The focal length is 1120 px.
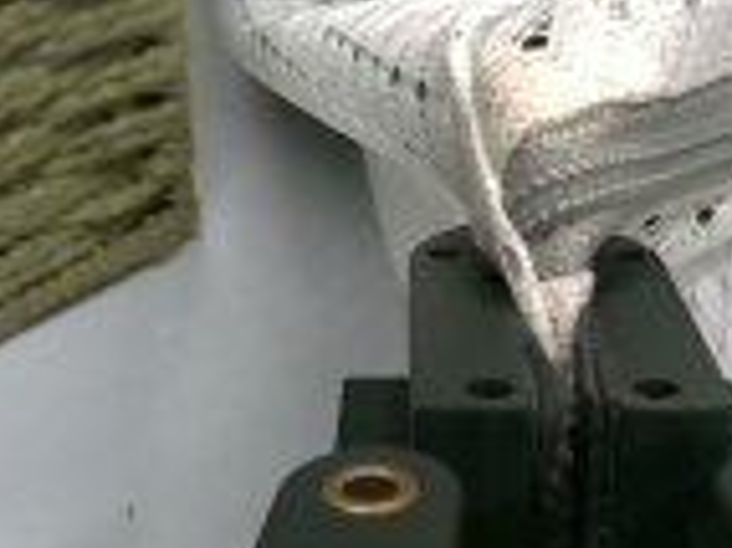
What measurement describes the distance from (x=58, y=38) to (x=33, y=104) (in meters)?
0.01

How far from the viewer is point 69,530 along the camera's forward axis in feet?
0.55

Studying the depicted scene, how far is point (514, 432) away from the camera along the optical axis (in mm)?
82

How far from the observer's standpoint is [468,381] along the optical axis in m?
0.09

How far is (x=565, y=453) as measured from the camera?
9.1 centimetres

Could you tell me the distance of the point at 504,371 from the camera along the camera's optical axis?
8.8 centimetres

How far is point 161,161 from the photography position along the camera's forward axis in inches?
7.53

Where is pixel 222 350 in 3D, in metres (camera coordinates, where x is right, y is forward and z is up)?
(-0.024, 0.194, -0.014)

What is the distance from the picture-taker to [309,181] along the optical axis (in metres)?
0.23

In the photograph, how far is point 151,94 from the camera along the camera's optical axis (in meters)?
0.18

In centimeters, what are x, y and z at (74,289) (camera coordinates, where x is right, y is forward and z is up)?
(-4.9, 19.3, -0.3)

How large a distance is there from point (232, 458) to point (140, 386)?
2.1 centimetres

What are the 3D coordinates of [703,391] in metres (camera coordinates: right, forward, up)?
(0.025, 0.081, -0.009)

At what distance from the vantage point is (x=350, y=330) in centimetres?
20.0
